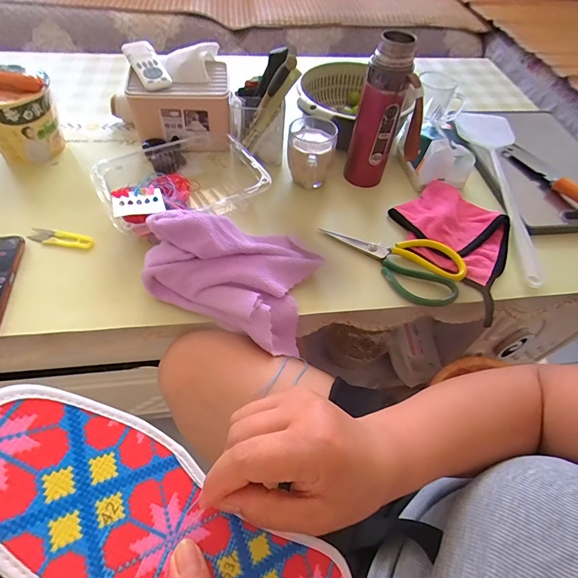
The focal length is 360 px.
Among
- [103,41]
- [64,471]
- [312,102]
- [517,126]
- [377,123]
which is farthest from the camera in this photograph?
[103,41]

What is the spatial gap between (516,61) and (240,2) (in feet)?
3.389

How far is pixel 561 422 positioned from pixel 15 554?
1.191 ft

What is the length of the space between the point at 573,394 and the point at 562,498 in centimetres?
8.7

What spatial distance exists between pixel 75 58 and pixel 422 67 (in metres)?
0.882

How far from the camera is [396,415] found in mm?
281

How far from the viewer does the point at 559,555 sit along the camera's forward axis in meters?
0.212

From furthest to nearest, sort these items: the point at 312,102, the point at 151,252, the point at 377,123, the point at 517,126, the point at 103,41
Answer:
the point at 103,41 > the point at 517,126 > the point at 312,102 > the point at 377,123 > the point at 151,252

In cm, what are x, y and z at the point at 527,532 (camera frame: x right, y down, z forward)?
(15.0, 15.2, 22.6)

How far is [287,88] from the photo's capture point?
55.9 centimetres

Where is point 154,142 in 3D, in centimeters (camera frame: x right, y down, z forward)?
(-23.7, -25.8, 63.6)

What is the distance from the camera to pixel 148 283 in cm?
44.4

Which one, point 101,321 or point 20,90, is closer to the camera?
point 101,321

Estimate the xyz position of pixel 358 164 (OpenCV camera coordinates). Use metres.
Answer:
(0.123, -0.222, 0.643)

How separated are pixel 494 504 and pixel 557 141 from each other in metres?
0.904

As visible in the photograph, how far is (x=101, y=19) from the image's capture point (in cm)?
114.6

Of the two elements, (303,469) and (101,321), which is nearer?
(303,469)

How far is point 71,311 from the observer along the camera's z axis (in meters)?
0.454

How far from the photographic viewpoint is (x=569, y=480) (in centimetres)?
24.5

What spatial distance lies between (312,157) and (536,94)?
1.076 m

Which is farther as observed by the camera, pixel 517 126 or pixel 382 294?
pixel 517 126

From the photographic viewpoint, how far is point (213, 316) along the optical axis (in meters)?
0.443

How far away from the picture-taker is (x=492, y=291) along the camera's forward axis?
0.507m
